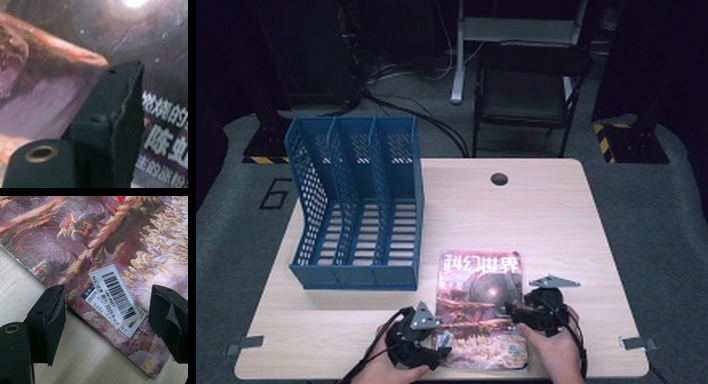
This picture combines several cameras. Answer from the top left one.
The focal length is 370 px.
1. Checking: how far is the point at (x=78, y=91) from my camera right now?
11.8cm
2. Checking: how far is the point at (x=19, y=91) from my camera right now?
13.1cm
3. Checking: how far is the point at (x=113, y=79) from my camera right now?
9.0cm
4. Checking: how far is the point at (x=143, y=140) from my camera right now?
9.9cm
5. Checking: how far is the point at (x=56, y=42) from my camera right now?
13.6cm
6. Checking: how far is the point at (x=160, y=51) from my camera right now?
11.0cm
